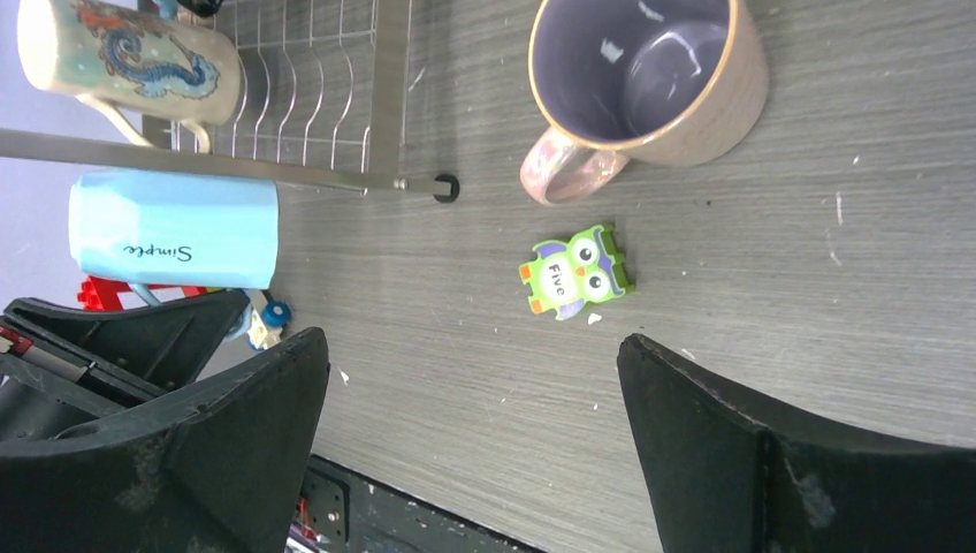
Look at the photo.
Suppose the left side of the image were blacked out. Would the light blue mug seen at x=164, y=227 be hidden?
(1) yes
(2) no
Answer: (1) yes
If the purple-lined mug seen at x=648, y=74 were pushed toward the right edge of the photo, would it get horizontally farther from the light blue mug seen at x=164, y=227?
(1) no
(2) yes
Answer: (2) yes
If the purple-lined mug seen at x=648, y=74 were pushed directly away from the centre of the photo, which way would it move in the image, left or right?
(1) right
(2) left
Answer: (1) right
